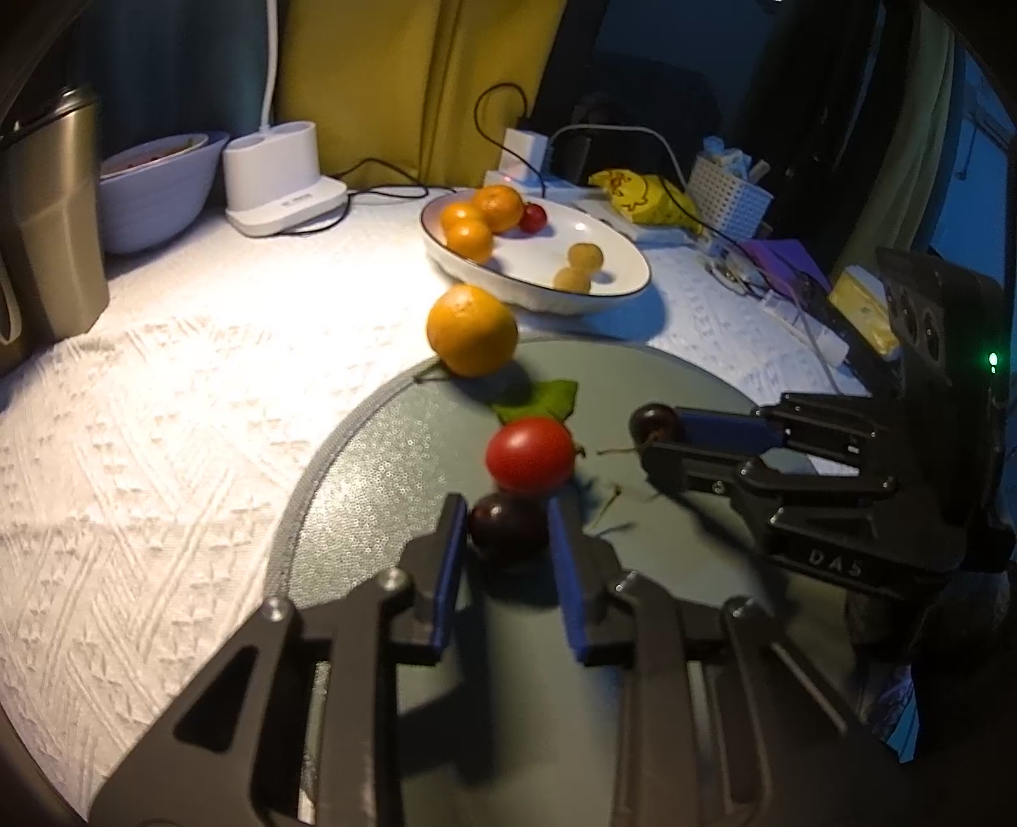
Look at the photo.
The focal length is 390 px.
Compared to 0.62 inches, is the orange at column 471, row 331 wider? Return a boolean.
True
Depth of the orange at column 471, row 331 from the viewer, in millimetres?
161
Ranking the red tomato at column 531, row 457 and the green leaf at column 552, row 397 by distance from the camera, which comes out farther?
green leaf
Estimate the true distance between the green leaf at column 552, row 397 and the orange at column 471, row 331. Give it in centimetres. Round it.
5
